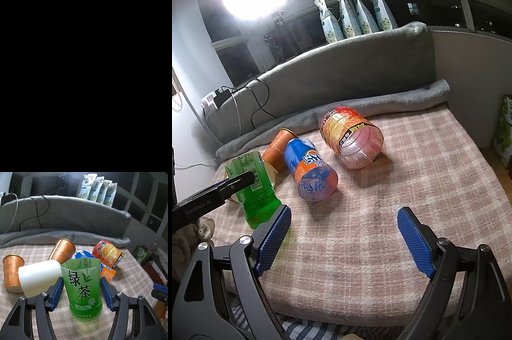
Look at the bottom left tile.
**Camera distance of the grey blanket at 57,236 (cm)?**
30.8cm

**Give me the depth of the bottle at 84,288. In cm, please.**
9.3cm

**Of the white cup at 38,274 and the point at 44,242, is the latter farther from the camera? Return a boolean.**
true

**What is the depth value of the point at 27,231 (cm)?**
27.1cm

**Determine the distance from the bottle at 84,288 to the white cup at 38,274. In cm, please.**
9.6cm

**Do you think the point at 54,215 or the point at 77,189 is closer to the camera?**
the point at 54,215

**What depth would a depth sensor at the camera report for the point at 105,282 (cm)?**
10.1cm

